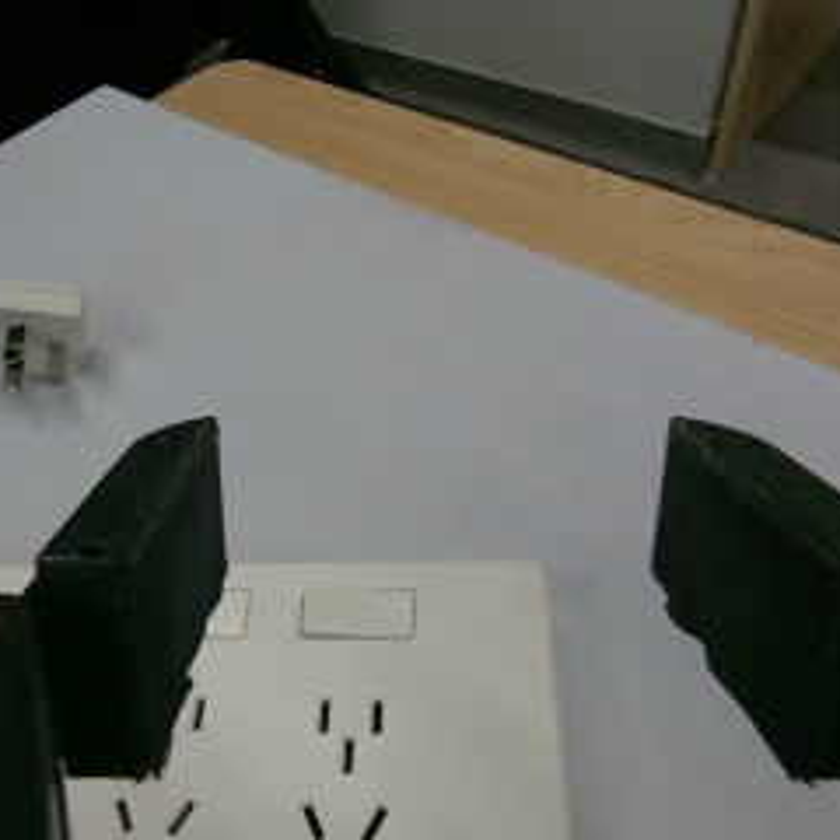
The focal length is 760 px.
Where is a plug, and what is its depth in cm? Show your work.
Pixel: (36, 348)
Endpoints: (36, 281), (36, 376)
Size in pixels = 376 - 281 = 95 px
True size ≈ 3.6 cm
Distance from the camera = focal length · true size / size in pixels = 760 · 3.6 / 95 = 28.8 cm
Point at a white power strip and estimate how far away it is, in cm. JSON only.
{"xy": [365, 729], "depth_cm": 17.8}
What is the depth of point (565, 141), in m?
1.40
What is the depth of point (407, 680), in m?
0.18
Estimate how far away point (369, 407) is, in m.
0.28
